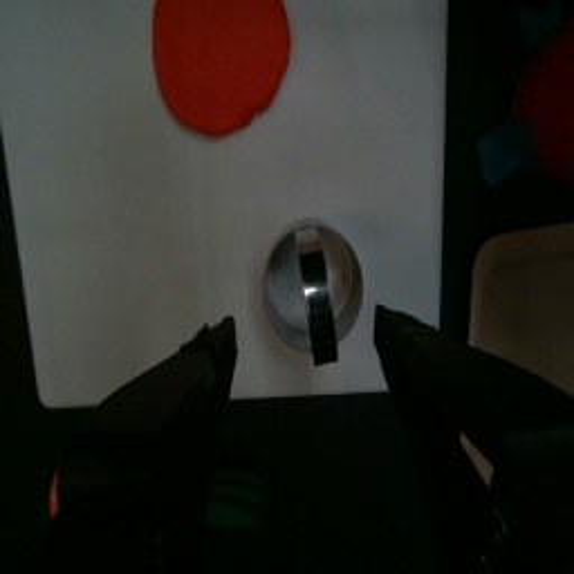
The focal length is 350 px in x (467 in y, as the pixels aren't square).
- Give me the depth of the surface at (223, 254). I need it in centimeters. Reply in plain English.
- Looking through the camera, the surface at (223, 254) is about 23.0 centimetres away.
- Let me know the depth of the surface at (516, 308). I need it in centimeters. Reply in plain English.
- The range from the camera to the surface at (516, 308) is 23.3 centimetres.
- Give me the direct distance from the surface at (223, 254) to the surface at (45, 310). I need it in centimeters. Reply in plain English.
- In the real scene, the surface at (223, 254) and the surface at (45, 310) are separated by 12.4 centimetres, point to point.
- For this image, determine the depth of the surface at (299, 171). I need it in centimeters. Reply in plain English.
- From the viewpoint of this photo, the surface at (299, 171) is 22.3 centimetres away.
